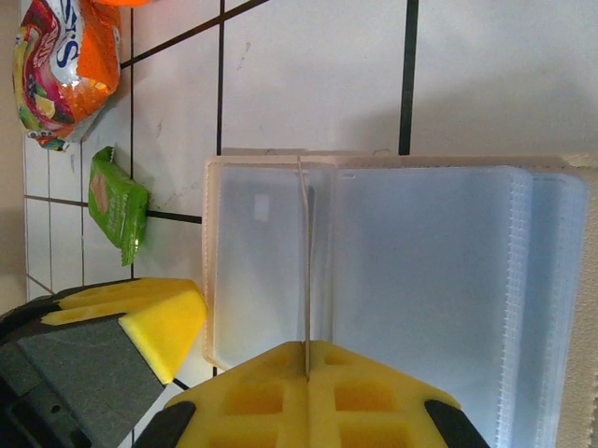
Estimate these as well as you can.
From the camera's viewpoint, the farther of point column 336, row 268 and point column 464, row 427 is point column 336, row 268.
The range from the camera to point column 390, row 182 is 11.3 cm.
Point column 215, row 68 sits 18.3 cm from the camera.
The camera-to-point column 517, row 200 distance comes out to 9.0 cm.
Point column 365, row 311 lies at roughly 12.1 cm from the camera.
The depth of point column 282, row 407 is 6.3 cm.
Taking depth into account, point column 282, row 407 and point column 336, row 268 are 6.9 cm apart.
